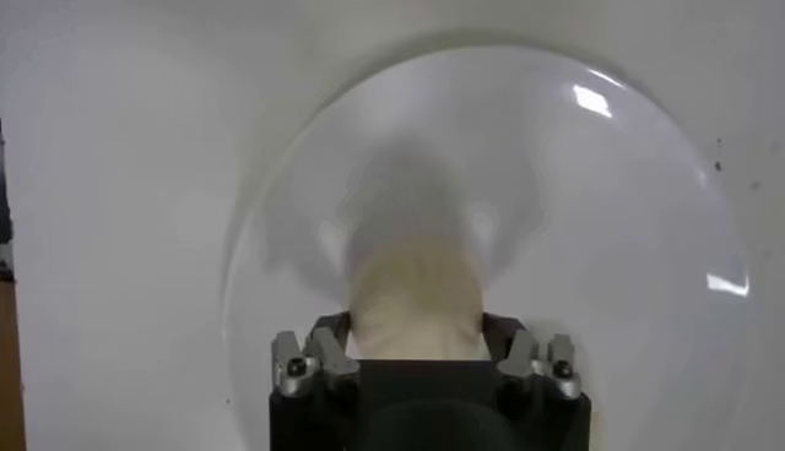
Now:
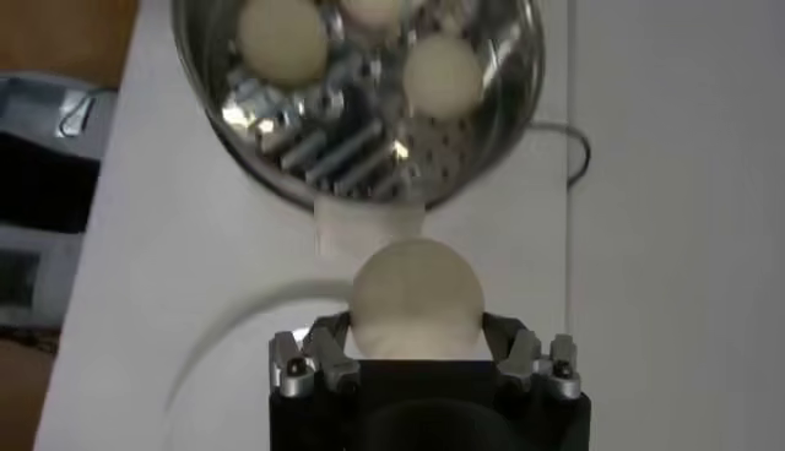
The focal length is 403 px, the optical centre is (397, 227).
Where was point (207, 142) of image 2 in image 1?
out of view
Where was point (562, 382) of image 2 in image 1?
on the gripper
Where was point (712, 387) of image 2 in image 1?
out of view
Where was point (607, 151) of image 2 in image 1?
out of view
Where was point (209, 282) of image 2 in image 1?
[239, 62]
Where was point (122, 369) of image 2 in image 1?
[127, 239]
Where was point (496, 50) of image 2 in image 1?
out of view
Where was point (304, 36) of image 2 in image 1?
out of view
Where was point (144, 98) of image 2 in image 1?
out of view
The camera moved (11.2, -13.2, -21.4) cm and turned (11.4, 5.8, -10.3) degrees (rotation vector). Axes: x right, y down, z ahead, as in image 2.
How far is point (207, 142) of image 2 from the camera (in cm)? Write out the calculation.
Match in image 1: out of view, so can't triangulate
Depth ≈ 48.9 cm
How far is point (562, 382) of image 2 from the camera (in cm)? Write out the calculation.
Match in image 1: it moves with the camera, so can't triangulate
Depth ≈ 14.7 cm
